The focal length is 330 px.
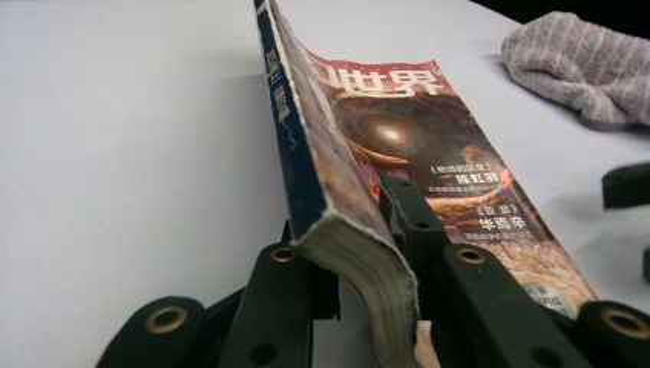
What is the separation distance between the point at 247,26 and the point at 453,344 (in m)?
0.337

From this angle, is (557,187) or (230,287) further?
(557,187)

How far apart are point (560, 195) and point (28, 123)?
32.0cm

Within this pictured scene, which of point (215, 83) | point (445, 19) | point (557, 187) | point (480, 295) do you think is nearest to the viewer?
point (480, 295)

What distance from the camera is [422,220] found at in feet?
0.276

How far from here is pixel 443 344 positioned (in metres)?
0.071

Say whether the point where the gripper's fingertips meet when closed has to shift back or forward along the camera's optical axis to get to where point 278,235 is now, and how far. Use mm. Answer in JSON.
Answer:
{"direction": "forward", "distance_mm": 44}

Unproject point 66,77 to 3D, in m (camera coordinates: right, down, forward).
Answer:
(-0.173, -0.072, 0.222)

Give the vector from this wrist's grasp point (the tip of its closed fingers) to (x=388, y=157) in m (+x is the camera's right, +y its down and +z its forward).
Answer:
(0.029, -0.023, 0.090)

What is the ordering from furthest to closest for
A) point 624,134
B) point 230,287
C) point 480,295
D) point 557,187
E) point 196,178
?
point 624,134 > point 557,187 > point 196,178 > point 230,287 > point 480,295

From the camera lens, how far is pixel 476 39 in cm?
41.3

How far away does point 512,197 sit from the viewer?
188 mm

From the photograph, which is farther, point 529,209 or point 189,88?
point 189,88

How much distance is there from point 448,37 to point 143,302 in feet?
1.362

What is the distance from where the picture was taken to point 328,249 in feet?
0.197

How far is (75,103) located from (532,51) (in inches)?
14.78

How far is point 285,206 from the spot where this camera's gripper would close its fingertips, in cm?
6.5

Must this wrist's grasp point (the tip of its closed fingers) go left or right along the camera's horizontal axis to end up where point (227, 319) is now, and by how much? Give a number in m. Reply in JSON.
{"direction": "left", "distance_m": 0.030}

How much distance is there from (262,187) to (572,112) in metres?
0.298

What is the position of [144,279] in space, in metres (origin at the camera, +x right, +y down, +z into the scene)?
(-0.072, 0.039, 0.132)

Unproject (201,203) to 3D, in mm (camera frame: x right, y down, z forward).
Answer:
(-60, 10, 164)

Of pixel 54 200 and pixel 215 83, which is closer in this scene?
pixel 54 200

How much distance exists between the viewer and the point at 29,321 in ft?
0.379

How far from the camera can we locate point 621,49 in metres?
0.283

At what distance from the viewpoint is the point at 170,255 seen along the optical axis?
142mm

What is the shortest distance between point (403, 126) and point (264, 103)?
98mm

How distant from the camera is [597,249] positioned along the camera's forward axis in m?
0.180
